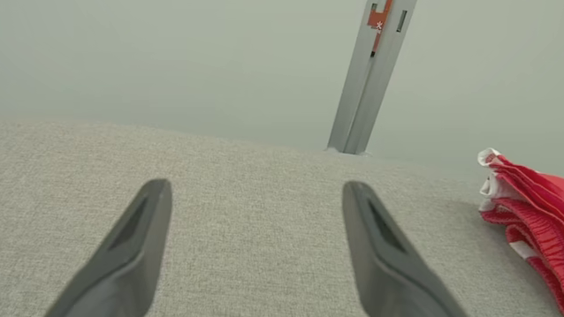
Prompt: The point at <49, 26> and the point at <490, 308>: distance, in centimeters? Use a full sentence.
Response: The segment joining the point at <49, 26> and the point at <490, 308> has a length of 71.4 centimeters.

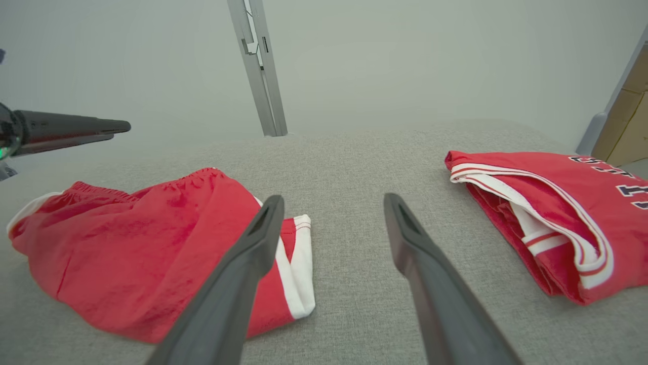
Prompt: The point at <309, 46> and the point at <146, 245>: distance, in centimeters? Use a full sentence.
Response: The segment joining the point at <309, 46> and the point at <146, 245> has a length of 58.5 centimeters.

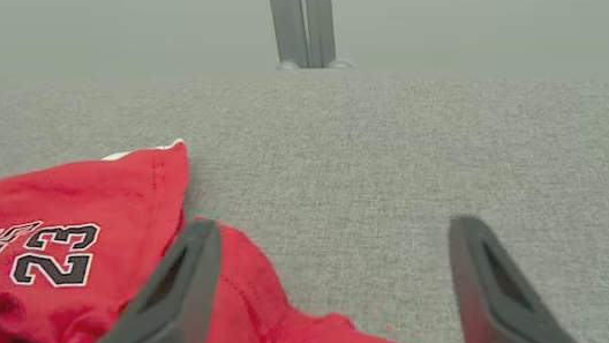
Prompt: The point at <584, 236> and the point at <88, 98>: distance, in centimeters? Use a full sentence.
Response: The segment joining the point at <584, 236> and the point at <88, 98> has a length of 33.7 centimeters.

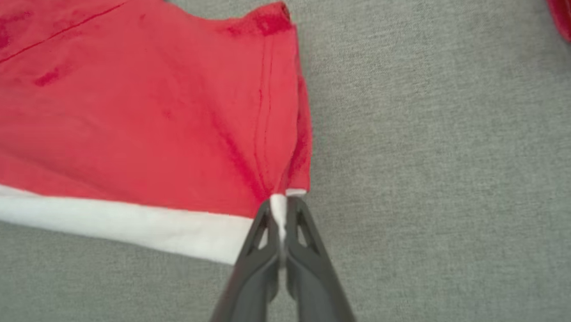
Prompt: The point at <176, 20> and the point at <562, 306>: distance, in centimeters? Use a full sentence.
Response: The segment joining the point at <176, 20> and the point at <562, 306> has a length of 25.6 centimeters.

